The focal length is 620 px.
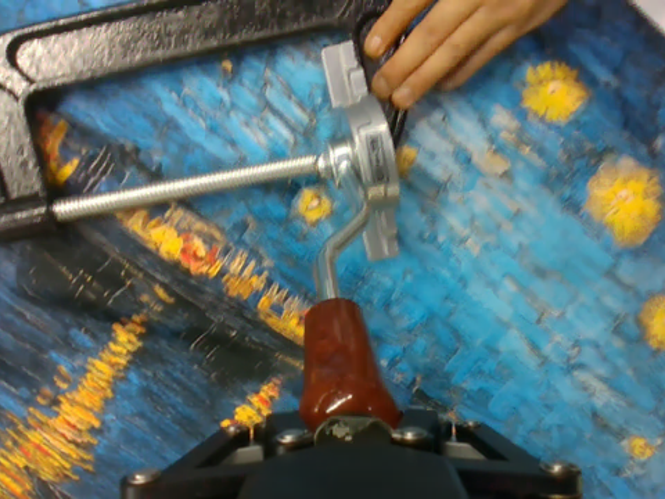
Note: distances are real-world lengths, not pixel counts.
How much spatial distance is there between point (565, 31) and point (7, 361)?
1.535 ft

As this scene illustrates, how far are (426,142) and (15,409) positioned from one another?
35.6 cm

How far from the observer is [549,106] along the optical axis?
18.08 inches

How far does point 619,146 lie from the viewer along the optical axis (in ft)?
1.538

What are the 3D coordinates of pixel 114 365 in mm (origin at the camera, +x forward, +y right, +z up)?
(470, -159, -85)

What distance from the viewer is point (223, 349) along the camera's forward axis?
47.4cm

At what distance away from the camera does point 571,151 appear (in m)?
0.468

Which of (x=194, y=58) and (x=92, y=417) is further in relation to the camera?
(x=92, y=417)

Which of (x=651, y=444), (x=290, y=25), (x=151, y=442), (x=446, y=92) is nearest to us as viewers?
(x=290, y=25)

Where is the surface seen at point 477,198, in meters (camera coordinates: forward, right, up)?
(0.469, 0.110, 0.038)

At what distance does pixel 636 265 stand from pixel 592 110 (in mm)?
129

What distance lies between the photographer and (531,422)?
0.504m

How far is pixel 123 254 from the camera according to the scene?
45.6 cm

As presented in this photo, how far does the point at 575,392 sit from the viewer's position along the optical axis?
19.81 inches

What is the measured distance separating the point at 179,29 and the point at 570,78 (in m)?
0.281

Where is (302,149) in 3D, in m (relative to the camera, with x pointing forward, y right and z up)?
(0.453, -0.021, 0.073)

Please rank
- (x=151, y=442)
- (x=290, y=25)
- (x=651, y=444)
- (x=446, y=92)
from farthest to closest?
(x=651, y=444)
(x=151, y=442)
(x=446, y=92)
(x=290, y=25)

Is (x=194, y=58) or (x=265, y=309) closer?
(x=194, y=58)

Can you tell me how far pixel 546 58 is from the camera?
17.84 inches

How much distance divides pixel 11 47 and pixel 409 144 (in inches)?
10.72

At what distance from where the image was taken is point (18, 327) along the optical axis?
18.04 inches

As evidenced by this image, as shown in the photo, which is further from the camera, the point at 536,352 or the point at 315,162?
the point at 536,352

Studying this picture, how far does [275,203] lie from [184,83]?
0.103m
